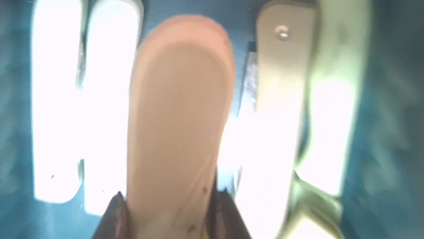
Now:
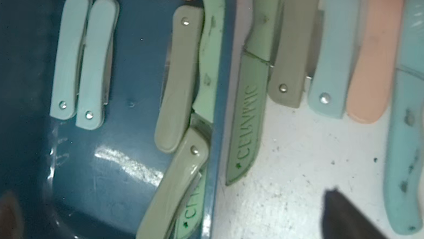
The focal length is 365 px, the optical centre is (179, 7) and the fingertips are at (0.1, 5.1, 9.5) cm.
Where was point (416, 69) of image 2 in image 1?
out of view
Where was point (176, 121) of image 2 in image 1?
[272, 201]
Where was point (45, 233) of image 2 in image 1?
out of view
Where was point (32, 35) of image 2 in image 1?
out of view
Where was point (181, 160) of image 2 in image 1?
out of view
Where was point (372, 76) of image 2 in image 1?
out of view
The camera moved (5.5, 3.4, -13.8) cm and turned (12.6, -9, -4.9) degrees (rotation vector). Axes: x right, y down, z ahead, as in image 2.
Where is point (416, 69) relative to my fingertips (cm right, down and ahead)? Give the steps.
In image 1: out of view, so can't triangulate
Estimated depth ≈ 21.7 cm
Right of the camera ≈ 14.2 cm
Down from the camera ≈ 3.5 cm
Offset = (right, down, depth) - fingertips = (14.2, 3.5, 21.7) - (0.1, 5.1, 9.5) = (14.1, -1.6, 12.2) cm
Between the fingers? no
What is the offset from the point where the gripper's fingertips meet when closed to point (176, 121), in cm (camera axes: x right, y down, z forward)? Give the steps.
In image 1: (272, 201)
Lens distortion: small
Without the rotation = (272, 201) rotated by (-12.6, 9, 4.9) degrees = (333, 348)
Disparity in y = 348 - 121 = 227 px
Pixels from centre = 348 - 7 = 341 px
Depth = (focal length · move down - pixels from centre · move ahead) / disparity = (365 · 3.4 - 341 · (-13.8)) / 227 = (1241 - (-4705.8)) / 227 = 5946.8 / 227 = 26.2 cm
Right of the camera ≈ -0.2 cm
Down from the camera ≈ 7.7 cm
Offset = (right, down, depth) - fingertips = (-0.2, 7.7, 26.2) - (0.1, 5.1, 9.5) = (-0.3, 2.6, 16.7) cm
Between the fingers? no
